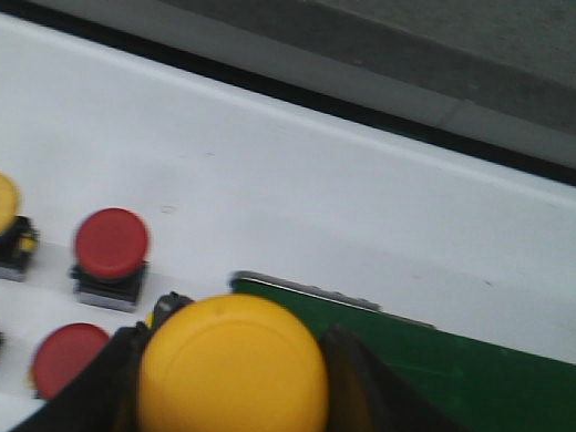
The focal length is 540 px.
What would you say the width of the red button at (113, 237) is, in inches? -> 1.4 in
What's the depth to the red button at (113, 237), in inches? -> 10.8 in
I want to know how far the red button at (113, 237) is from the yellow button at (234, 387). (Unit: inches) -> 7.1 in
